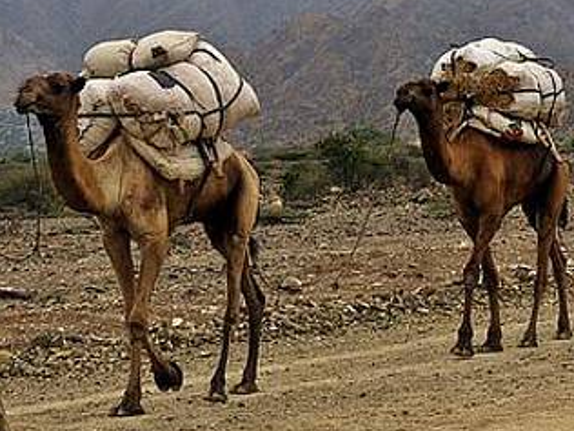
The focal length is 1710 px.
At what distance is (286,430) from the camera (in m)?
12.1

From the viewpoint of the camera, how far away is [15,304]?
20808 mm

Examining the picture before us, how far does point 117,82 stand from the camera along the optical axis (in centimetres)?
1311

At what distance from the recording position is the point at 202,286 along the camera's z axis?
72.5 feet

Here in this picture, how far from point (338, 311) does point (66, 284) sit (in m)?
4.82

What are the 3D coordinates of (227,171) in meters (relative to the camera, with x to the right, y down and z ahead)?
(-0.47, -0.35, 13.90)

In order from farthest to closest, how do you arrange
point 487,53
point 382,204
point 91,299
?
point 382,204
point 91,299
point 487,53

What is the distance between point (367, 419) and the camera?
487 inches

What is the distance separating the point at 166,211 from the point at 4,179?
29.3 meters

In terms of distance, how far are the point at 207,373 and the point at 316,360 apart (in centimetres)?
118

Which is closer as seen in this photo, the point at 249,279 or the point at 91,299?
the point at 249,279

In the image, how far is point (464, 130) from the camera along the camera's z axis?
15.9 m

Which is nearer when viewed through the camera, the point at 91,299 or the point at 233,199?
the point at 233,199

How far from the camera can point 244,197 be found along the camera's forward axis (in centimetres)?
1397

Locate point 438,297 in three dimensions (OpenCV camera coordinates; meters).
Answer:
(1.87, 1.01, 21.06)

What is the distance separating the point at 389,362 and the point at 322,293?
5.87 metres

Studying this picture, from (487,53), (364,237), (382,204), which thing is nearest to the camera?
(487,53)

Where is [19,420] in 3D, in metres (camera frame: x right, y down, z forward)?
(-2.03, 1.56, 13.24)

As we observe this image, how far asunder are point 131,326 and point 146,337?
17cm

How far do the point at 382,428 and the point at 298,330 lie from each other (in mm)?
6701

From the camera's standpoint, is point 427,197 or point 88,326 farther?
point 427,197

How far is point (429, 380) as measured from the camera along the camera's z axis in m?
14.2

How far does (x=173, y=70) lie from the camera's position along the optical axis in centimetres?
1344
